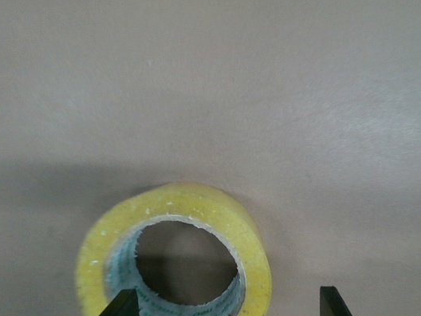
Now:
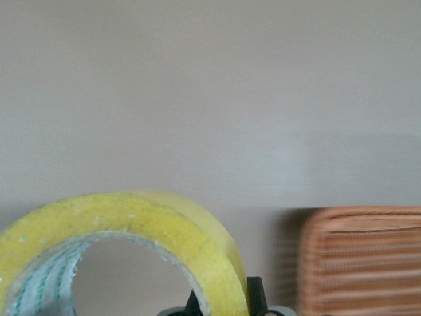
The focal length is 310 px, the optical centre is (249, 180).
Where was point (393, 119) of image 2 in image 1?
out of view
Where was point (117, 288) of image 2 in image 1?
[347, 218]
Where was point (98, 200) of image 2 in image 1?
moved
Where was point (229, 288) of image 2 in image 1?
moved
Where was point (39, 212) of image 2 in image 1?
moved
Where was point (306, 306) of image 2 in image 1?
out of view
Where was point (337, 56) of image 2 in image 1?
out of view
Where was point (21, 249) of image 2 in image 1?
moved
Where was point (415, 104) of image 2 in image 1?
out of view
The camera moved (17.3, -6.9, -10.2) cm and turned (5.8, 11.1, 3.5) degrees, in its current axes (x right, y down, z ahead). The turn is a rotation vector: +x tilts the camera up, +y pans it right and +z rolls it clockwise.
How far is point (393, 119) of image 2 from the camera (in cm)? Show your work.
Same point in image 1: out of view, so can't triangulate
Depth ≈ 41.5 cm
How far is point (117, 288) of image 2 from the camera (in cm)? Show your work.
Same point in image 1: (347, 218)
Lens distortion: small
Corrected for the turn = (347, 218) rotated by (-5.8, -11.1, -3.5) degrees = (288, 244)
Parallax in x = 288 − 117 = 171 px
Pixels from centre = 288 − 249 = 39 px
Depth = (focal length × move right − pixels from centre × move ahead) / parallax = (310 × 17.3 − 39 × (-10.2)) / 171 = (5363 − (-397.8)) / 171 = 5760.8 / 171 = 33.7 cm
